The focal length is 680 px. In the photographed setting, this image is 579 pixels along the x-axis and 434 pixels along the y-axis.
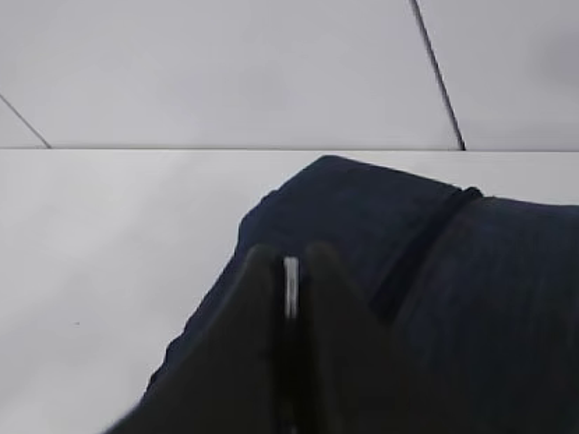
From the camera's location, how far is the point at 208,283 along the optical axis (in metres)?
0.48

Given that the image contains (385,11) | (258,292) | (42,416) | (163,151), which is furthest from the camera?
(163,151)

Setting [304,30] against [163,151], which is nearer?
[304,30]

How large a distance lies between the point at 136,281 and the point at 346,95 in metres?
0.20

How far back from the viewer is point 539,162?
42.6 cm

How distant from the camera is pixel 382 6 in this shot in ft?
1.23

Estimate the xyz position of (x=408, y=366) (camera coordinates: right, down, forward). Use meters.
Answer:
(0.014, 0.017, 0.083)

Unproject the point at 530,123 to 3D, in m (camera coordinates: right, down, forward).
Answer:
(0.148, -0.057, 0.416)

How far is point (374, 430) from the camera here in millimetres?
70

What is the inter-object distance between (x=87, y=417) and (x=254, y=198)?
18.2cm

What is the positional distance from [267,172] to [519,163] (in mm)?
184

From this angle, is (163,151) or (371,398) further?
(163,151)

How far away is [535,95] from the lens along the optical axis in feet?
1.30

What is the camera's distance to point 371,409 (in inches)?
2.90

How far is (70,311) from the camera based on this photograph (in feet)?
1.70

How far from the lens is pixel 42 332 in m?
0.52

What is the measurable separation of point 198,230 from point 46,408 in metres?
0.15

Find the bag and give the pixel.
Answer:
[501,285]

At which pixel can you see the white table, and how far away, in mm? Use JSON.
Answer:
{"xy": [42, 258], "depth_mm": 569}
